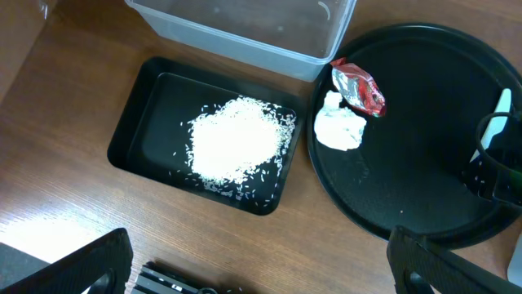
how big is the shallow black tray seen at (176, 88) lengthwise Somewhere around 27.3 centimetres.
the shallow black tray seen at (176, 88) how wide 19.3 centimetres
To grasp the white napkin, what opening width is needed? Approximately 7.5 centimetres.
